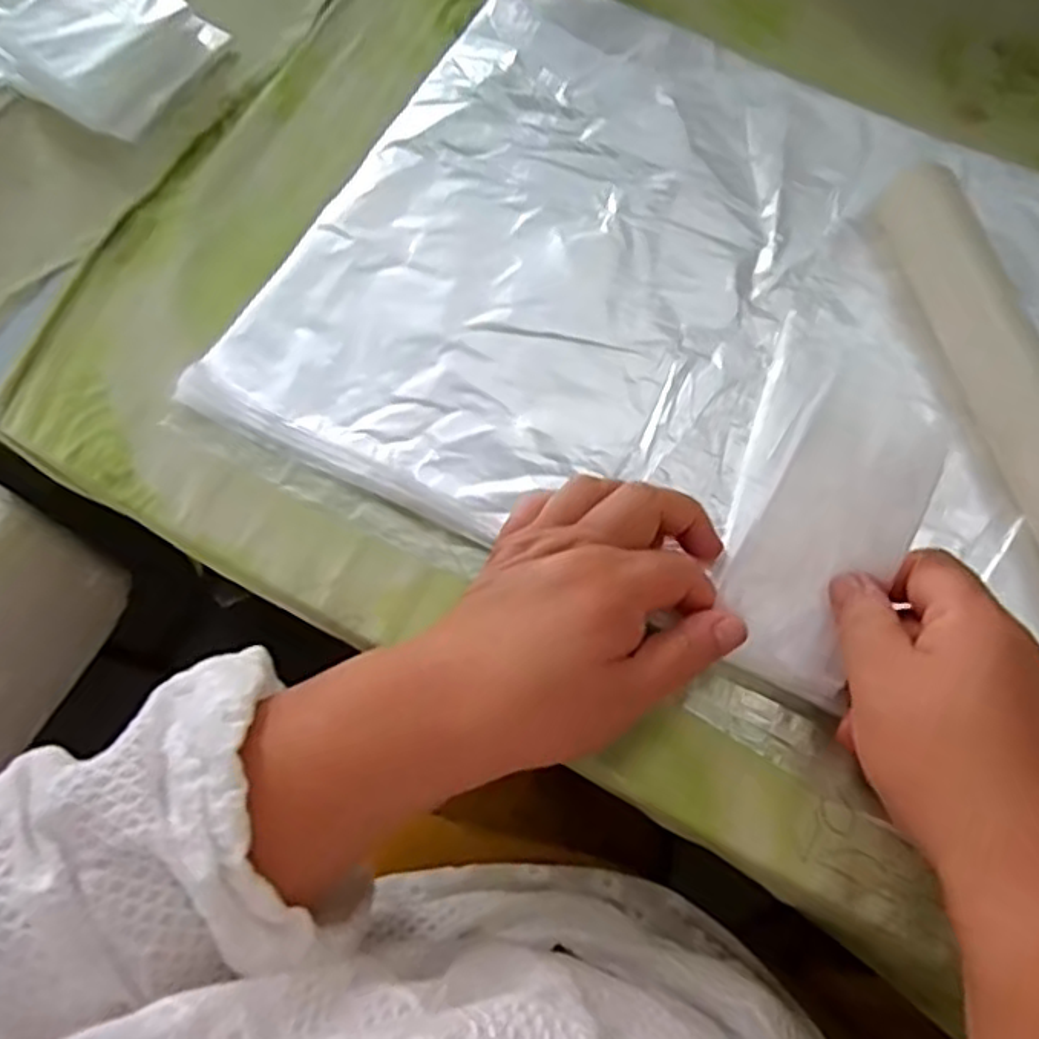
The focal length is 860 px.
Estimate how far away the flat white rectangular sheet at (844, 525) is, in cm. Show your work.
Endpoints: (889, 390), (760, 677)
True size ≈ 12.8 cm
Apparent size = √((889 - 760)² + (677 - 390)²) = 315 px
Depth = focal length × true size / apparent size = 860 × 12.8 / 315 = 34.9 cm
